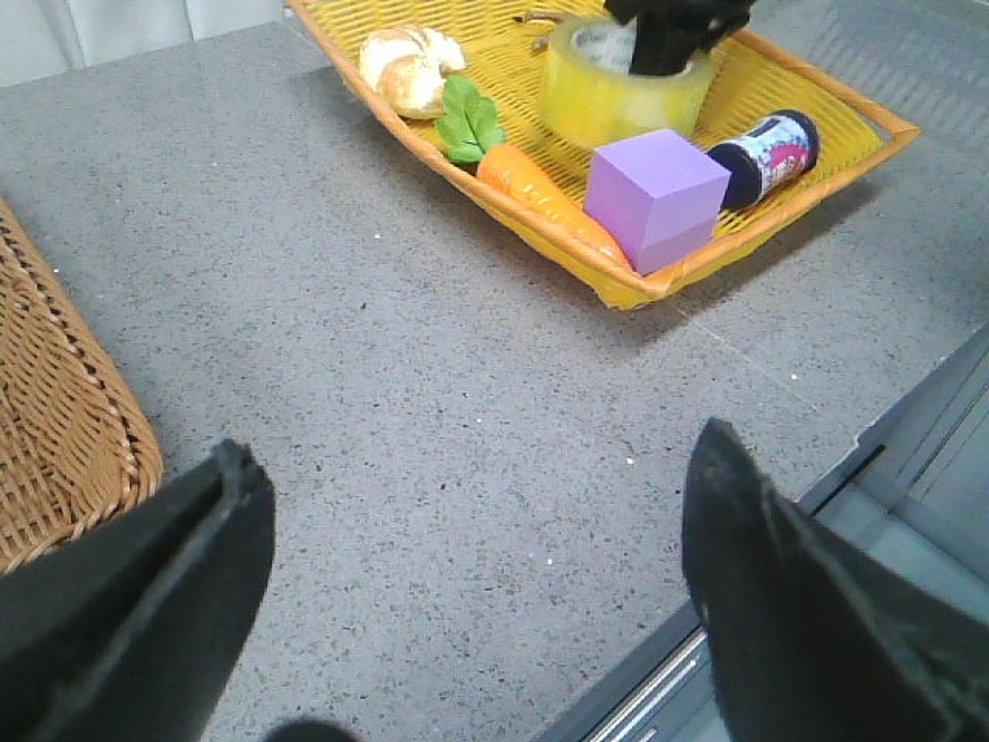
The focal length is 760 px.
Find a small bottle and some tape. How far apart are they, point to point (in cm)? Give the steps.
Small bottle: pixel (778, 150), depth ≈ 50.9 cm
Tape: pixel (595, 104), depth ≈ 48.2 cm
Offset in the image plane ≈ 12.7 cm
Depth offset = 50.9 - 48.2 = 2.7 cm
Straight-line distance = sqrt(offset in the image plane^2 + depth offset^2) = sqrt(12.7^2 + 2.7^2) = 13.0 cm
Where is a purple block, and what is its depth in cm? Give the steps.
Location: (654, 186)
Edge pixels: (610, 231), (702, 152)
Size in pixels = sqrt((702 - 610)^2 + (231 - 152)^2) = 121 px
Physical size ≈ 7.3 cm
Depth = focal length * physical size / size in pixels = 760 * 7.3 / 121 = 45.9 cm
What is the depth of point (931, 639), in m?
0.068
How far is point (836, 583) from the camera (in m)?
0.076
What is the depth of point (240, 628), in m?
0.098
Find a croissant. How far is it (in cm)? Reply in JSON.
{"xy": [407, 61], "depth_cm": 55.1}
